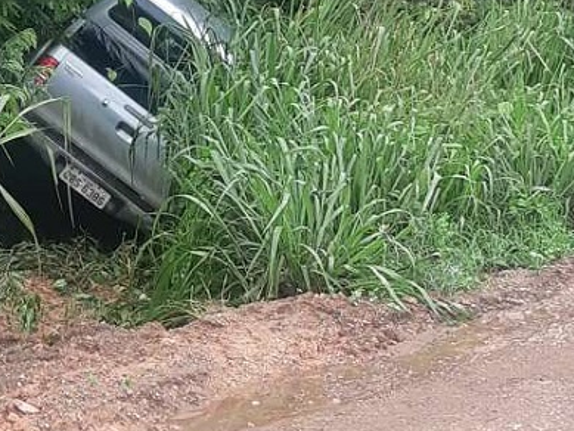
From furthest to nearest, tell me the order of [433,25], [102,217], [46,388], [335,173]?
[433,25] > [102,217] > [335,173] > [46,388]

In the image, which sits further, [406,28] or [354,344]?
[406,28]

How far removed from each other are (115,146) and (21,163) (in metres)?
0.57

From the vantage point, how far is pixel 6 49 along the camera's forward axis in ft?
20.9

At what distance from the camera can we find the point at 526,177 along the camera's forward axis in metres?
6.69

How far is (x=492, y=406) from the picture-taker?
14.5 feet

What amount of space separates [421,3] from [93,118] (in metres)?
3.16

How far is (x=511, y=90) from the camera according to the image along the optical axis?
7708mm

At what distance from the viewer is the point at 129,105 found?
6.59 m

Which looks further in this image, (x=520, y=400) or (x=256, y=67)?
(x=256, y=67)

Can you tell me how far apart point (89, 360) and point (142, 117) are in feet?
7.41

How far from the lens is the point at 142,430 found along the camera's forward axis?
4.13m

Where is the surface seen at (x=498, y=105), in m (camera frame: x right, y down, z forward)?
(1.33, -0.69, 7.18)

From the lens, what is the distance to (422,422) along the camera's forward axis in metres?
4.24

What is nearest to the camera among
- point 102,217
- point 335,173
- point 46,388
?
point 46,388

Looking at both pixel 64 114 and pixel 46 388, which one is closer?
pixel 46 388

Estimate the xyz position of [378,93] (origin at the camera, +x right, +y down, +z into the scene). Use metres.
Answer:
(0.55, -0.73, 6.83)

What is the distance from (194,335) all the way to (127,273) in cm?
170

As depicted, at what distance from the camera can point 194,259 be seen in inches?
224

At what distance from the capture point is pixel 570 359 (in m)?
4.92

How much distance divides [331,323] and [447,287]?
0.81 metres

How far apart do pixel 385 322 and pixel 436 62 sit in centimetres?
278

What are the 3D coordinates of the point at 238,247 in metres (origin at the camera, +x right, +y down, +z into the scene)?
(-0.24, 0.16, 5.61)
